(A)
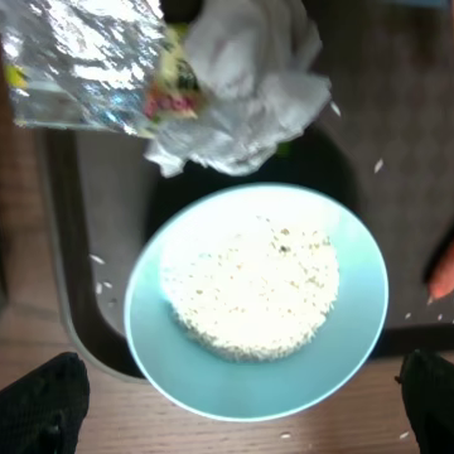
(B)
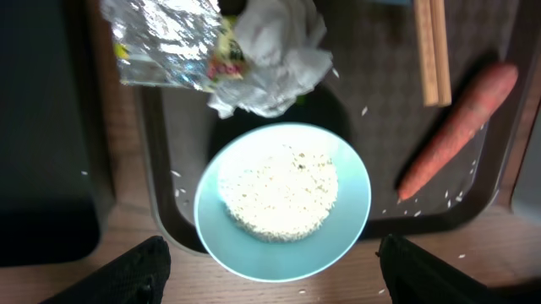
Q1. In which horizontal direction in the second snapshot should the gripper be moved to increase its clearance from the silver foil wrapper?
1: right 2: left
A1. 1

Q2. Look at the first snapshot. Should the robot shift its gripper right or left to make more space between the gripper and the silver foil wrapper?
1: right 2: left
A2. 1

